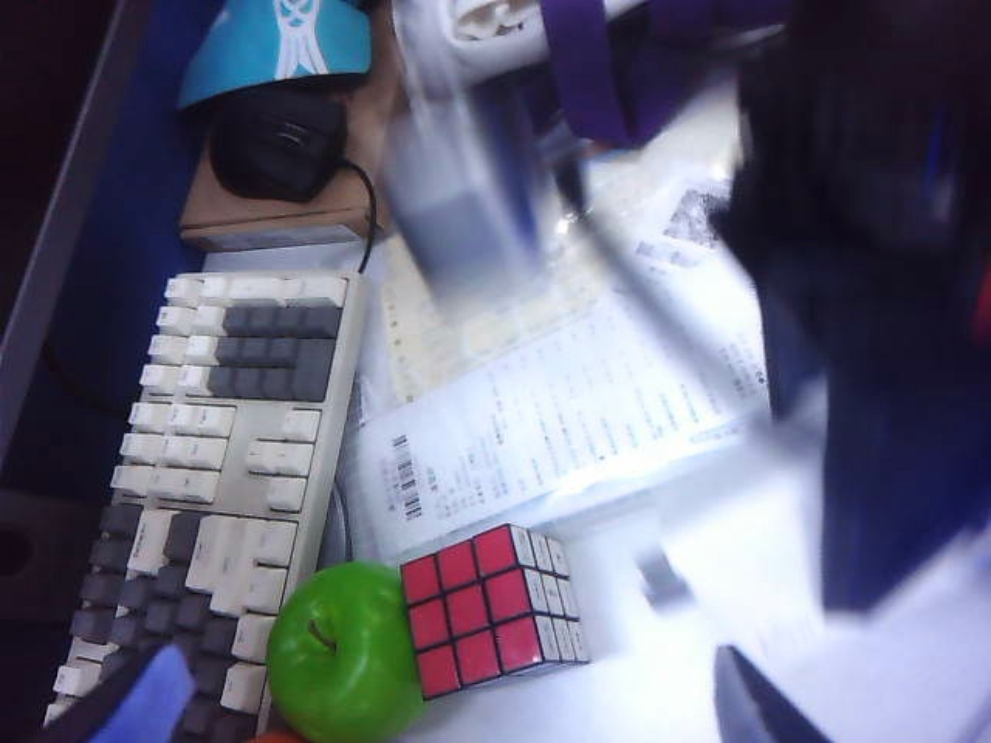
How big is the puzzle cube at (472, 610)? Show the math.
Real size ≈ 7.6 cm
Edges: (411, 625), (571, 587)
Apparent size = √((571 - 411)² + (625 - 587)²) = 164 px
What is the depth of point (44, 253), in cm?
30.1
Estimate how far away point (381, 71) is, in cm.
48.2
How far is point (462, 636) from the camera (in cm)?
29.4
